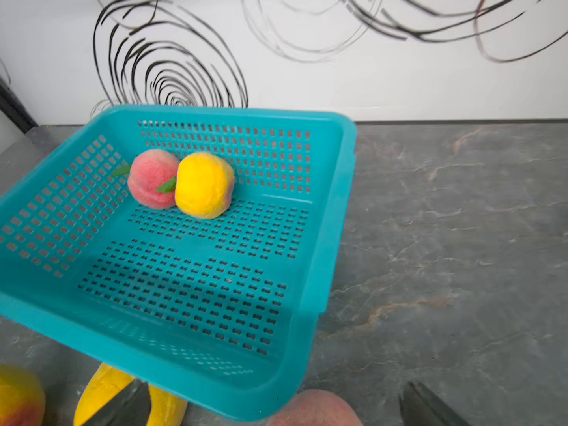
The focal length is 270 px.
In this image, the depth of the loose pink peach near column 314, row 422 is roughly 161 mm.
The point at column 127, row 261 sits 332 mm from the camera.
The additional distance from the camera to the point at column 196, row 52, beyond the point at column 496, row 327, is 226 mm.
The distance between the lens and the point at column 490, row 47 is 376 mm.
